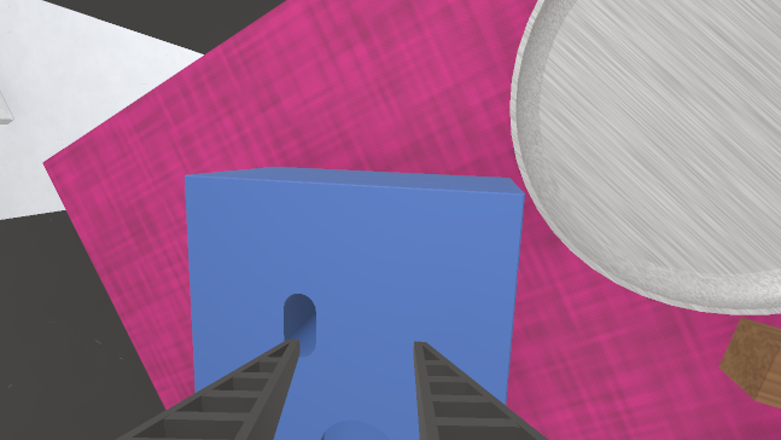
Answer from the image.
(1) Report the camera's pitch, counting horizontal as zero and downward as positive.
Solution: 74 deg
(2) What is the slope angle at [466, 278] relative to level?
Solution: 0 deg
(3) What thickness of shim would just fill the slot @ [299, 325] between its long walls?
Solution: 14 mm
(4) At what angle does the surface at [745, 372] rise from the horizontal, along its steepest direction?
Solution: 90 deg
